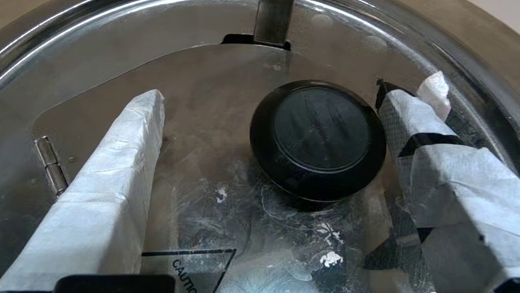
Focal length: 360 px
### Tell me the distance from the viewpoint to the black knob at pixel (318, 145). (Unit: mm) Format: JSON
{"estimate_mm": 114}

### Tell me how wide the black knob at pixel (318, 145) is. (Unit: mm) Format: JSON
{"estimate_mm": 43}

